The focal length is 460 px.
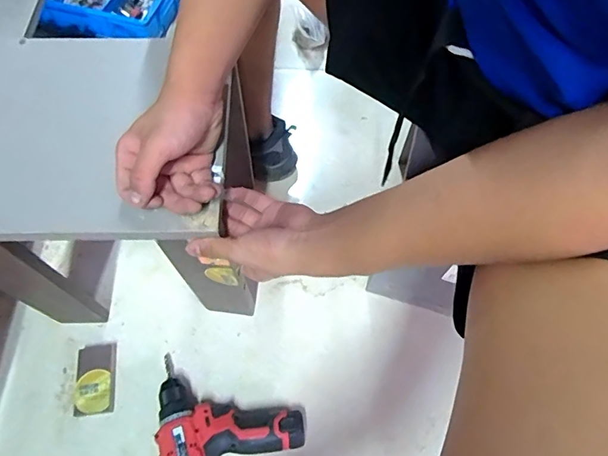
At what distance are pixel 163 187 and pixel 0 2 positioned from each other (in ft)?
1.82

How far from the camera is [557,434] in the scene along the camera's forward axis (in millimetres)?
213

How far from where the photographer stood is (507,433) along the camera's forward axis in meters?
0.23

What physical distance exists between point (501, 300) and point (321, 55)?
793 mm

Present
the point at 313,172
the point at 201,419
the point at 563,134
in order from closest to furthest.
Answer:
1. the point at 563,134
2. the point at 201,419
3. the point at 313,172

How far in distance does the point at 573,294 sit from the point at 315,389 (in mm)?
481

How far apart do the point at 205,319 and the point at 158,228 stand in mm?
320

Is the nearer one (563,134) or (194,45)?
(563,134)

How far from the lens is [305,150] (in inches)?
33.50

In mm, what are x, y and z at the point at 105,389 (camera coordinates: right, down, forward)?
(-282, 230, 650)

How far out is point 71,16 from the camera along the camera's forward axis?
0.94m

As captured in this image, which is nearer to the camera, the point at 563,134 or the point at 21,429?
the point at 563,134

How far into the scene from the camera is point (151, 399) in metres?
0.66

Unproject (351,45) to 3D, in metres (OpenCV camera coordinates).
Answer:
(0.049, -0.190, 0.475)

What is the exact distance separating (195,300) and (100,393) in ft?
0.61

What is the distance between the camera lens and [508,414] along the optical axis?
237 millimetres

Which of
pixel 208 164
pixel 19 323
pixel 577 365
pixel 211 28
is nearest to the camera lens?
pixel 577 365

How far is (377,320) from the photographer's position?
28.01 inches

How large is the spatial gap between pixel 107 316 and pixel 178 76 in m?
0.47

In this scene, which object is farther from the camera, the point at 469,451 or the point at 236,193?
the point at 236,193

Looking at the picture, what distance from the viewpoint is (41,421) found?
65.0 cm

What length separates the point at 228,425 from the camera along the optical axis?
61.3cm

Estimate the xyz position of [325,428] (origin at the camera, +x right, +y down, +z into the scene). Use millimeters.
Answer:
(31, 286, 653)
